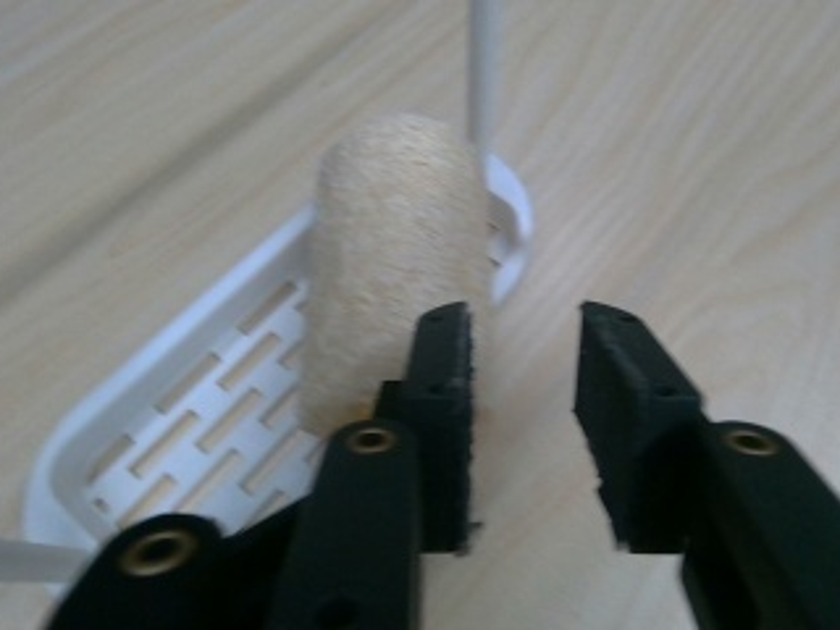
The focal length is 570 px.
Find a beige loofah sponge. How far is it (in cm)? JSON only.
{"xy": [400, 261], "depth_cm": 13.6}
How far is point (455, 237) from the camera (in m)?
0.144
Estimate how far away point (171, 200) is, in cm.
19.8
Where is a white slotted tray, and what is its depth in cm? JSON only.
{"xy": [182, 439], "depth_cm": 16.0}
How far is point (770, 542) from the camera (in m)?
0.055
